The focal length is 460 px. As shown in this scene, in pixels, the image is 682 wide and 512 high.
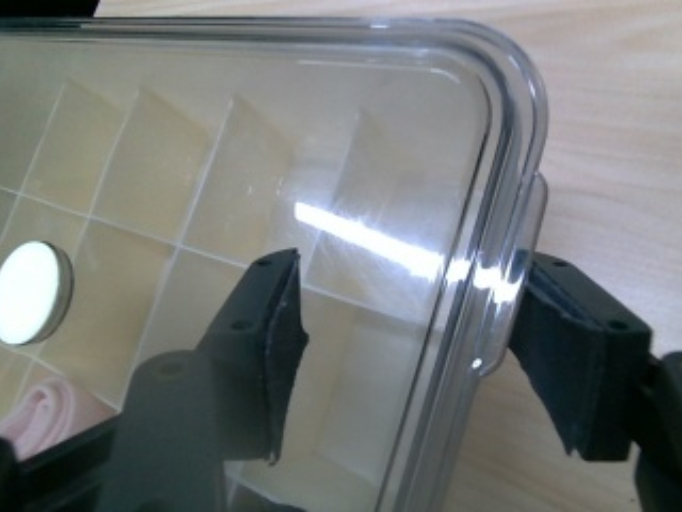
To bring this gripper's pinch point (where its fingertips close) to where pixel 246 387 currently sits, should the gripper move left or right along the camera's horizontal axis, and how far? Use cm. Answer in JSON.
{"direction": "left", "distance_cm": 3.0}

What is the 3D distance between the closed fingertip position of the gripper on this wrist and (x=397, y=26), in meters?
0.068

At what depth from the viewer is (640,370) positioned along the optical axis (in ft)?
0.224

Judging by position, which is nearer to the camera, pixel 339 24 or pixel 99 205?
pixel 339 24

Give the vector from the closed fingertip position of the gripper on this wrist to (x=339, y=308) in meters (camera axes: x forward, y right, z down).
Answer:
(0.082, -0.015, 0.016)

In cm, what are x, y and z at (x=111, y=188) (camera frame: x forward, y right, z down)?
(21.0, -10.1, -3.0)

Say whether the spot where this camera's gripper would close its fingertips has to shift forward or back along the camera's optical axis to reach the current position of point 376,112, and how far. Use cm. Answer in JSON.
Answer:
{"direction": "forward", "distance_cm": 4.4}

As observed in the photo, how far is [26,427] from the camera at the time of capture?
17.6cm

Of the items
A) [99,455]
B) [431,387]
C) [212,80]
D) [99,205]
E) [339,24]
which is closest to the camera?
[99,455]

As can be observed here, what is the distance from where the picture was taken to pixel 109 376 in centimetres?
19.7

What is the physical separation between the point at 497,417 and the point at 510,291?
0.099 metres

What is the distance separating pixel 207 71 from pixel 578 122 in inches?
5.56

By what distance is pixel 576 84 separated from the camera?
0.570 ft

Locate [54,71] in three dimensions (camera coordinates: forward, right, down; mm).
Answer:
(234, -141, -91)

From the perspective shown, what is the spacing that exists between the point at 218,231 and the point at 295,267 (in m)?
0.097

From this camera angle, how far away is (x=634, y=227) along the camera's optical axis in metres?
0.154

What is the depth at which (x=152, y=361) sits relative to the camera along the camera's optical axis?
0.235ft

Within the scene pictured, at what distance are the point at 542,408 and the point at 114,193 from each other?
0.644 feet

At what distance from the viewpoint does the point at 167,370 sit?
0.070 m

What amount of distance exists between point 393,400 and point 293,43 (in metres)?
0.129

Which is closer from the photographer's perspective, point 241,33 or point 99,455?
point 99,455

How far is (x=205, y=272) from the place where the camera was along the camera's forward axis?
0.185 metres

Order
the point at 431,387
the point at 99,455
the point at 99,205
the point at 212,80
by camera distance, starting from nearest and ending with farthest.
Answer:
1. the point at 99,455
2. the point at 431,387
3. the point at 212,80
4. the point at 99,205

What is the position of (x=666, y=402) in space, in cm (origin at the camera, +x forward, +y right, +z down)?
(6.1, 4.5, 2.0)

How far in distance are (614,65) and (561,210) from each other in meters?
0.060

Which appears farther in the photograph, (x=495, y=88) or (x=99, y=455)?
(x=495, y=88)

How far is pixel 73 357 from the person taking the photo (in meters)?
0.200
